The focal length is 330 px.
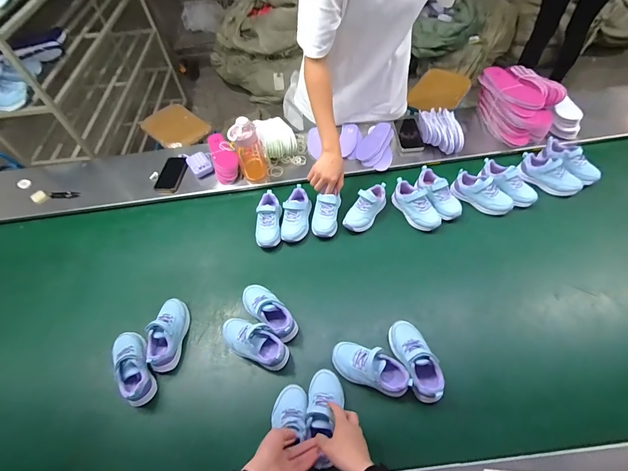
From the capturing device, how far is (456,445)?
0.629 metres

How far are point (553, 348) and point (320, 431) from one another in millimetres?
560

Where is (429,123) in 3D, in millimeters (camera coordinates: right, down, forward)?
(363, -350, 1036)

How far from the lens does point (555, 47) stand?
74.61 inches

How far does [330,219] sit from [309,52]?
1.375 feet

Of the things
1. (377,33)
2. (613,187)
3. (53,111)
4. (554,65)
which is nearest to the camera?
(377,33)

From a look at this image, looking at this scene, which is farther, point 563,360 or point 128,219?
point 128,219

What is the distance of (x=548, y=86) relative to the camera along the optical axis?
0.983 m

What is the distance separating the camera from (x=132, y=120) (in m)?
1.883

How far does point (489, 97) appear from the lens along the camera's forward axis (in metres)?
1.056

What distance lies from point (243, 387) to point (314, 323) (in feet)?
0.694

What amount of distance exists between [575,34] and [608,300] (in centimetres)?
176.8

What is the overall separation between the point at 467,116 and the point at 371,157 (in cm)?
42.8

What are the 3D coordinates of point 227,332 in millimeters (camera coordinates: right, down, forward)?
(-202, 227, 773)

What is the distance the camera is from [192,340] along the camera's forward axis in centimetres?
81.4

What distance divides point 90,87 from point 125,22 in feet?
1.437

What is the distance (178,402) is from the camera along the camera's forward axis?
73.4cm

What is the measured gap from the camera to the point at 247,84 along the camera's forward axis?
2.221m

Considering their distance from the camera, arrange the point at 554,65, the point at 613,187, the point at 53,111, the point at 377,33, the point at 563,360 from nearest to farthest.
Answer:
the point at 563,360, the point at 377,33, the point at 613,187, the point at 53,111, the point at 554,65

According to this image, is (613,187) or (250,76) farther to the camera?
(250,76)

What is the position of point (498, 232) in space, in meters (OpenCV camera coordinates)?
(0.491, -0.007, 0.878)

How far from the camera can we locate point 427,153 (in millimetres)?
1066

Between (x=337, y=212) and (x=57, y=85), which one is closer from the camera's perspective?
(x=337, y=212)
